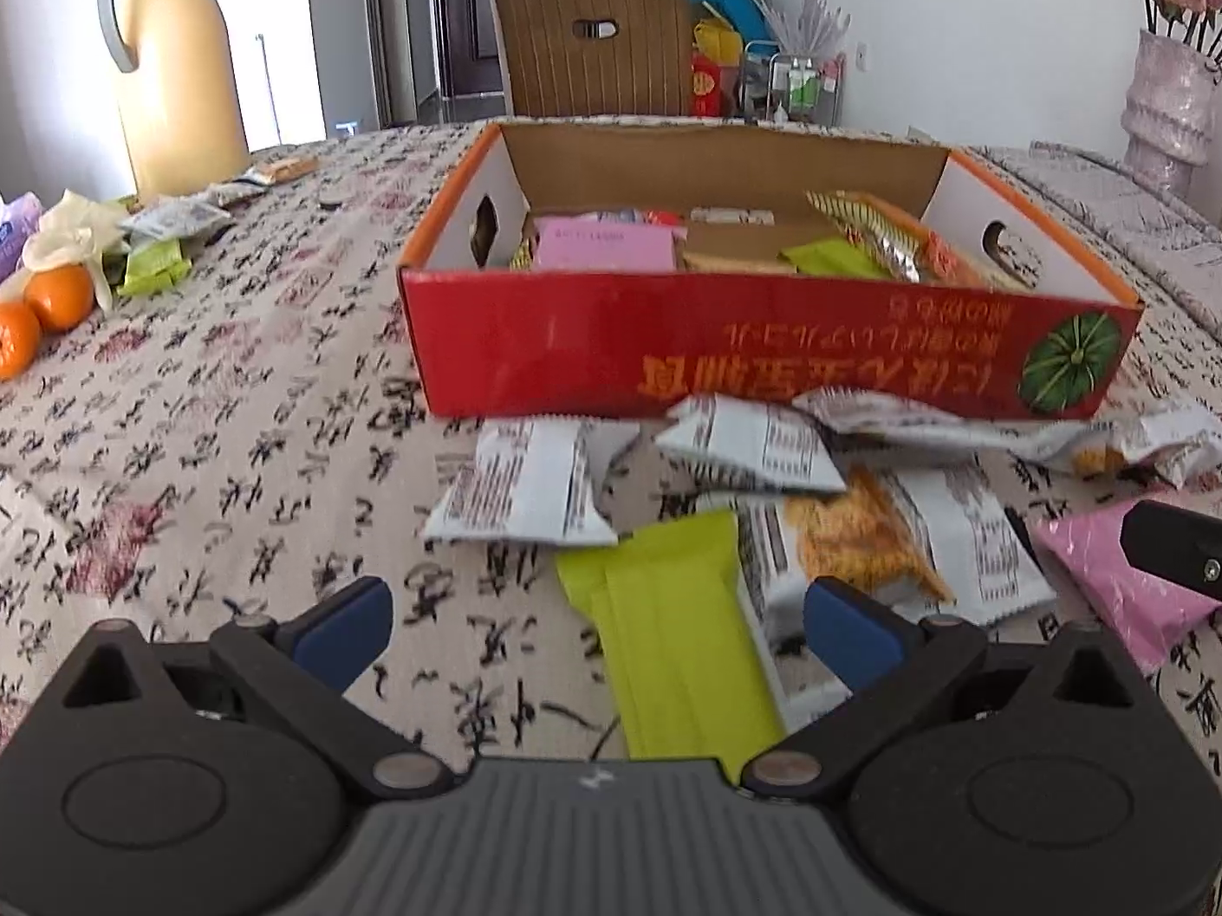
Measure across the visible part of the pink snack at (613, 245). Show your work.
True span ≈ 5.8 cm
Opposite edges: (538, 243), (672, 248)
Span in pixels = √((672 − 538)² + (248 − 243)²) = 134 px
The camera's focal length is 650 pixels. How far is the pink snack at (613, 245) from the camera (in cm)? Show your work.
Distance from the camera = focal length × true span / span in pixels = 650 × 5.8 / 134 = 28.1 cm
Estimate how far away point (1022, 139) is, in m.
0.983
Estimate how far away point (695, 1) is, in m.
2.438
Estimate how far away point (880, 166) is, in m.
0.395
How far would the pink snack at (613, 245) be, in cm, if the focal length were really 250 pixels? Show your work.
Distance from the camera = focal length × true span / span in pixels = 250 × 5.8 / 134 = 10.8 cm
